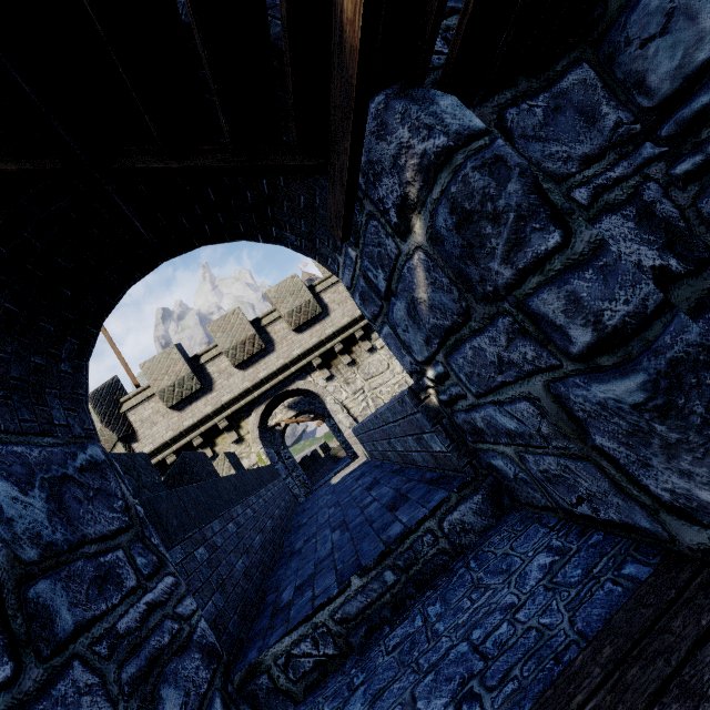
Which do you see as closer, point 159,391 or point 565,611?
point 565,611

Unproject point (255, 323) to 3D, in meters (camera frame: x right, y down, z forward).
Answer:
(-3.79, -1.21, 13.55)

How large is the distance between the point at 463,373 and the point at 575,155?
1510 millimetres

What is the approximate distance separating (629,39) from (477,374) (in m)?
2.13

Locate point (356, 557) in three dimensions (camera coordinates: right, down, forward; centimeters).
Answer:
(2, 203, 356)

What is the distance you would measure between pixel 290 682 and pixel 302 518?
5914 mm

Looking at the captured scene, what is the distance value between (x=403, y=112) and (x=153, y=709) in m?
3.55

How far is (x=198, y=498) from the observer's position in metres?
4.61

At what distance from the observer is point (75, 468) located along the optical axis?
2.73 metres

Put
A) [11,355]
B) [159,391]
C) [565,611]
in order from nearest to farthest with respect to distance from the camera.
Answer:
[565,611] < [11,355] < [159,391]

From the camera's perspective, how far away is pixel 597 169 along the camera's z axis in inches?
80.9

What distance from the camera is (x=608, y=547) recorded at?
220 centimetres

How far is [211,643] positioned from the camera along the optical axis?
9.55 feet

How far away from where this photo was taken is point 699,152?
201 centimetres

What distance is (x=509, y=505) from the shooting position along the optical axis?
133 inches

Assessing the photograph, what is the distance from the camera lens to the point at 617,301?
1.55 metres

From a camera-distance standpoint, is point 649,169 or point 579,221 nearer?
point 579,221

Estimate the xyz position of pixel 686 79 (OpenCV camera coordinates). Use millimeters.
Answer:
(1818, -1514, 1949)

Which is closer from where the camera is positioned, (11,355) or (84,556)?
(84,556)

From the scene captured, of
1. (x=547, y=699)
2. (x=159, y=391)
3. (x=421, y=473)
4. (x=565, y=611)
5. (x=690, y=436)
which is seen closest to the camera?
(x=690, y=436)

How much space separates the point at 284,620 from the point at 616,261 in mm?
3831

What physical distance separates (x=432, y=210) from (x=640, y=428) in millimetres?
1434

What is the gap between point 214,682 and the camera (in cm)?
266
